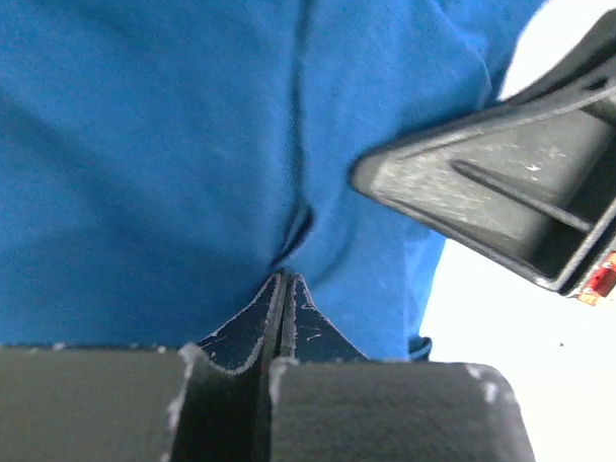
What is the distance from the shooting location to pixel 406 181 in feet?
0.459

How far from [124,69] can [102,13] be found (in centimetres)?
1.2

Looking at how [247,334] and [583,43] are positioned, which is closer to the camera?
[247,334]

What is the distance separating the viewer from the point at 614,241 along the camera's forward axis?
12.7 centimetres

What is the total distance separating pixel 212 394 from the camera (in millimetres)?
43

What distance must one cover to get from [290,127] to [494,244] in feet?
0.277

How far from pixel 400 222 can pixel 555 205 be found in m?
0.056

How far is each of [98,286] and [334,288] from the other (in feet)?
0.292

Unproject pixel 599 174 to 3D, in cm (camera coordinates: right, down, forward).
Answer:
(9.8, -1.9, 13.3)

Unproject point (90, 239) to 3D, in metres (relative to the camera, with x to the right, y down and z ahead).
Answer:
(-0.059, 0.002, 0.106)

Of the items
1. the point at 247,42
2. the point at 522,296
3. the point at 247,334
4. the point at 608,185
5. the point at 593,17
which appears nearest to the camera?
the point at 247,334

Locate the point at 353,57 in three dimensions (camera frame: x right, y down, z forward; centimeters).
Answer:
(1.5, -5.7, 13.0)

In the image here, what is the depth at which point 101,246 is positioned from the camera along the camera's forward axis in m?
0.109

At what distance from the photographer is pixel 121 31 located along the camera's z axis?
0.305 ft

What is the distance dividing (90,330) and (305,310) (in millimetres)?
65

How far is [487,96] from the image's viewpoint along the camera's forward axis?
0.513ft

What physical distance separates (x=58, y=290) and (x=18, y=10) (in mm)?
67

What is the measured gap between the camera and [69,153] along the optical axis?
95 mm

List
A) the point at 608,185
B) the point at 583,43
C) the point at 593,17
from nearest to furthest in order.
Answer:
1. the point at 608,185
2. the point at 583,43
3. the point at 593,17

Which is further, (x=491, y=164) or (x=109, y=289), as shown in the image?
(x=491, y=164)

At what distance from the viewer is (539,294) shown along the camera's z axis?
0.426 m

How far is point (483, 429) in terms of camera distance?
1.17 inches
